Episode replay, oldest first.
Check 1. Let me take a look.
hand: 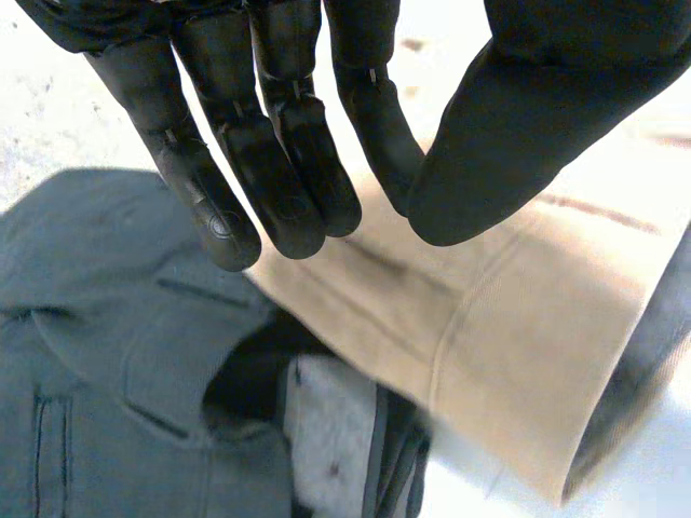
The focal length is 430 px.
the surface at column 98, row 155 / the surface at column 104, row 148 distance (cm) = 1.2
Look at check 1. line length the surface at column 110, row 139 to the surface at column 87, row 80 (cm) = 7.2
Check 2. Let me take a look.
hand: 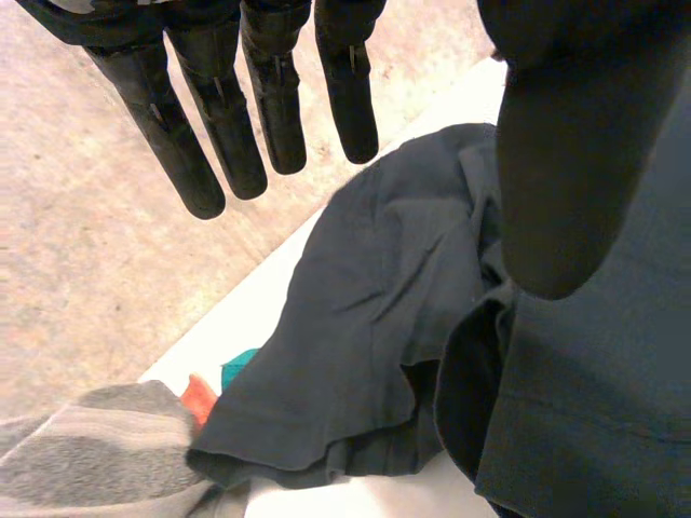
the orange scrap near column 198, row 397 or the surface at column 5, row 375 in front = orange scrap near column 198, row 397
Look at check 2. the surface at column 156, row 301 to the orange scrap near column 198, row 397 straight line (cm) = 31.5
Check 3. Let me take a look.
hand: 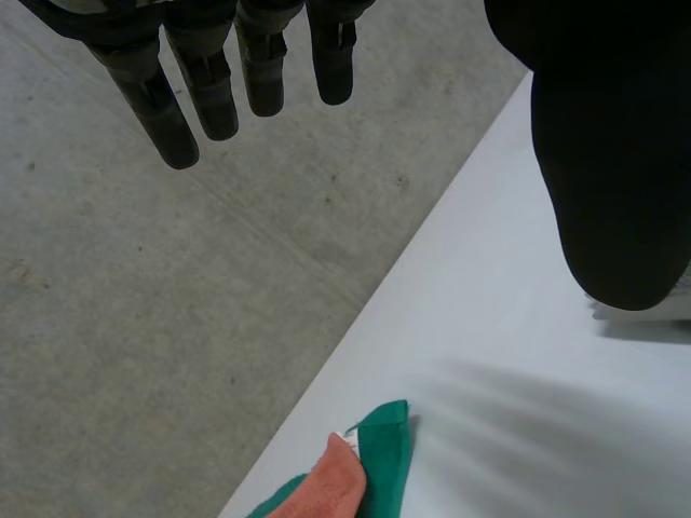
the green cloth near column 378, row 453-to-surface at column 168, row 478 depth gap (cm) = 24.3
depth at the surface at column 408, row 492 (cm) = 30.5
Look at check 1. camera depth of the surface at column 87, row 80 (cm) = 51.6
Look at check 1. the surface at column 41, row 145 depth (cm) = 50.4
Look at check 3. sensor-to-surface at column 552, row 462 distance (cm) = 23.3
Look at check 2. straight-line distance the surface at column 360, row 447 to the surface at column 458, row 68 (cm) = 84.8
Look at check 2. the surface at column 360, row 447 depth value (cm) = 26.6
